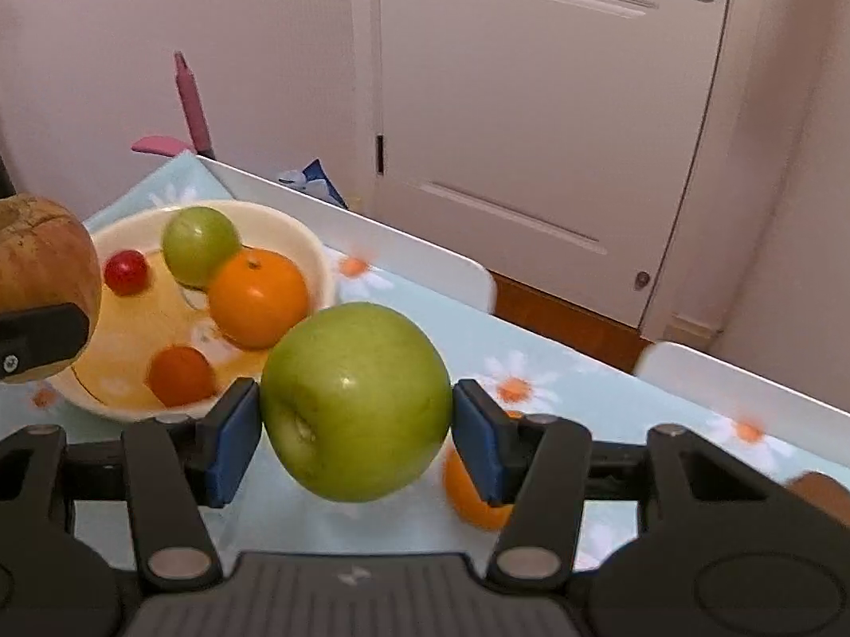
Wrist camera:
Would a gripper entering from the left border of the photo reach the small orange fruit @ (257, 295) sooner than one entering from the right border?
yes

If the robot exchanged the positions of the green apple @ (354, 388) and the big yellow-brown apple @ (18, 252), would the green apple @ (354, 388) appear on the left or right of the big yellow-brown apple @ (18, 252)?
left

Cutting the print down the middle and keeping only the right piece, would you still have most of the small orange fruit @ (257, 295)?
no

Rebuilding this photo as paper cutout layers, should the small orange fruit @ (257, 295) be placed in front of the big yellow-brown apple @ (18, 252)?
no

In a mirrored copy of this image, which would be further right, the big yellow-brown apple @ (18, 252) or the green apple @ (354, 388)?
the big yellow-brown apple

In a depth image where larger numbers mean farther from the camera, which would have the larger value, the big yellow-brown apple @ (18, 252) or the small orange fruit @ (257, 295)?
the small orange fruit

